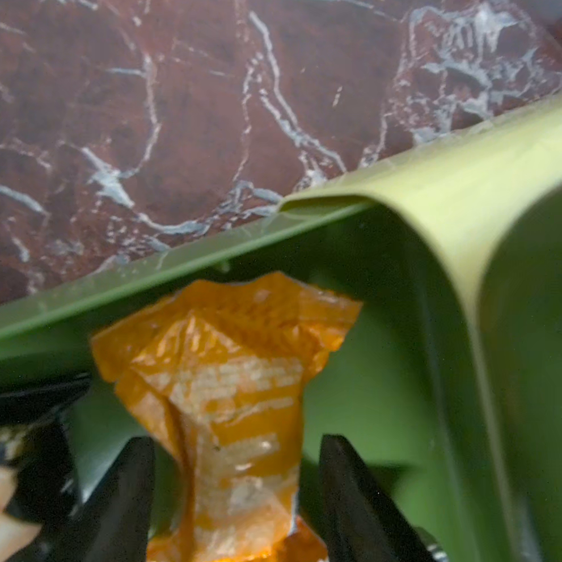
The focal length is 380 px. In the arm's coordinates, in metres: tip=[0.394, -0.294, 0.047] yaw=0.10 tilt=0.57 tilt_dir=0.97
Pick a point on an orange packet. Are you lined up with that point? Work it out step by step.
Orange packet: pixel (211, 361)
Where the gripper would land: (235, 451)
Gap right in the picture ≈ -0.007 m
Gap up in the picture ≈ 0.024 m
Picture right, in the arm's axes = (cos(yaw), sin(yaw)) = (cos(0.10), sin(0.10)) = (0.995, 0.100)
Picture up, in the arm's axes = (-sin(yaw), cos(yaw)) = (-0.100, 0.995)
Move = gap right * picture right + gap up * picture up = -0.007 * (0.995, 0.100) + 0.024 * (-0.100, 0.995) = (-0.009, 0.023) m
Goal = tip + move = (0.394, -0.294) + (-0.009, 0.023) = (0.385, -0.271) m
Length of the move = sqrt((-0.009)^2 + 0.023^2) = 0.025 m
Lined up (within 0.02 m)? 0.025 >= 0.02, so no
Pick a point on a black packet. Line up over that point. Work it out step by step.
Black packet: pixel (4, 427)
Where the gripper would land: (235, 451)
Gap right in the picture ≈ -0.051 m
Gap up in the picture ≈ 0.011 m
Picture right, in the arm's axes = (cos(yaw), sin(yaw)) = (cos(0.10), sin(0.10)) = (0.995, 0.100)
Picture up, in the arm's axes = (-sin(yaw), cos(yaw)) = (-0.100, 0.995)
Move = gap right * picture right + gap up * picture up = -0.051 * (0.995, 0.100) + 0.011 * (-0.100, 0.995) = (-0.052, 0.006) m
Goal = tip + move = (0.394, -0.294) + (-0.052, 0.006) = (0.342, -0.288) m
Length of the move = sqrt((-0.052)^2 + 0.006^2) = 0.052 m
Already lined up (within 0.02 m)? 0.052 >= 0.02, so no
